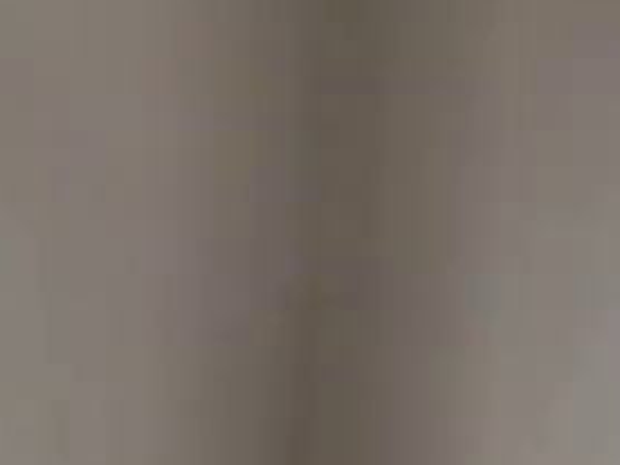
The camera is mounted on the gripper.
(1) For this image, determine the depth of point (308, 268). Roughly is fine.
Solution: Approximately 0.58 metres.
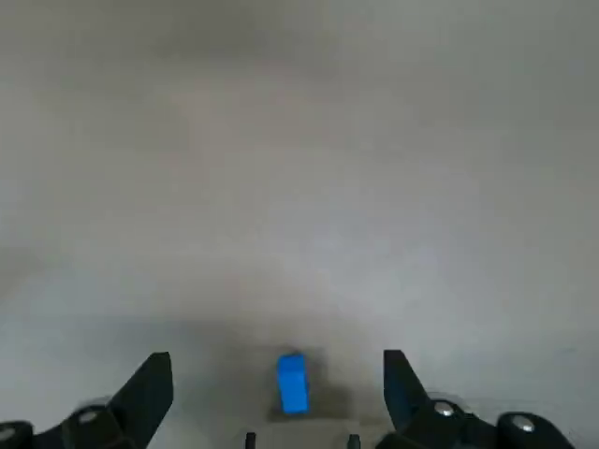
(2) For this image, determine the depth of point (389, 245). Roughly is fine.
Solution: Approximately 0.26 metres.
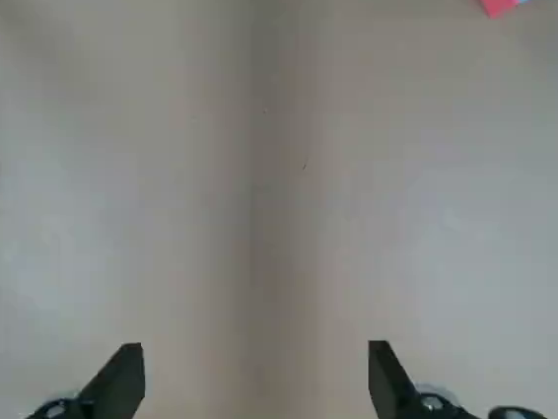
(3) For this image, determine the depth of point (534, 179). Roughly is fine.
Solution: Approximately 0.54 metres.
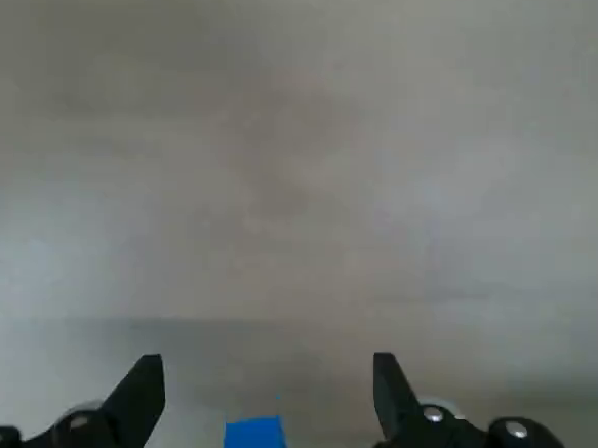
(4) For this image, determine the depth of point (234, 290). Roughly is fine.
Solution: Approximately 0.21 metres.
